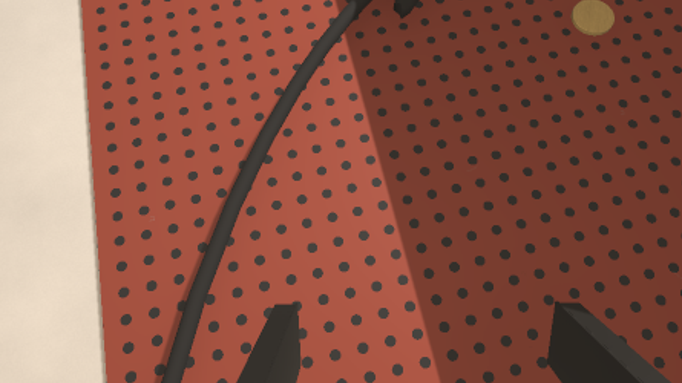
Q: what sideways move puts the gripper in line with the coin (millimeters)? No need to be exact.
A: 86 millimetres right
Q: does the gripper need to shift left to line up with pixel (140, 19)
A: yes
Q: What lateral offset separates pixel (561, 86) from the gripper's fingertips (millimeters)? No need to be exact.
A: 68 millimetres right
